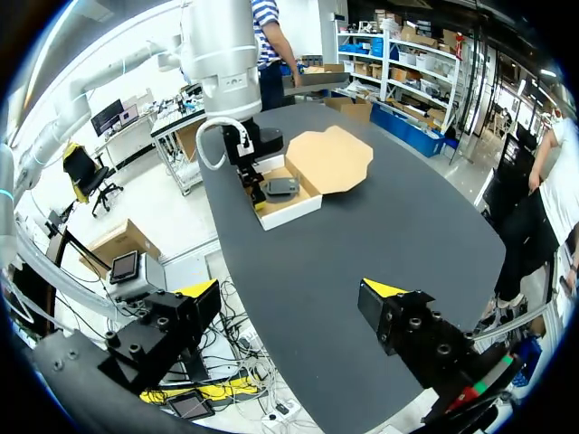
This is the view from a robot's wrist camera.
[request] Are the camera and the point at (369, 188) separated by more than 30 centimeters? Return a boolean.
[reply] true
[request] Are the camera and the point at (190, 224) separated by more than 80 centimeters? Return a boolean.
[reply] true
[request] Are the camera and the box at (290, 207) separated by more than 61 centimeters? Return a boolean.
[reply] false
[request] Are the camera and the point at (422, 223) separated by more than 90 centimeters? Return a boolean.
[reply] false
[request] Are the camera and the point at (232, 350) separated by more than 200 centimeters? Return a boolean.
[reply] false
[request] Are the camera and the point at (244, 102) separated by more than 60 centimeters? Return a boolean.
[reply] false
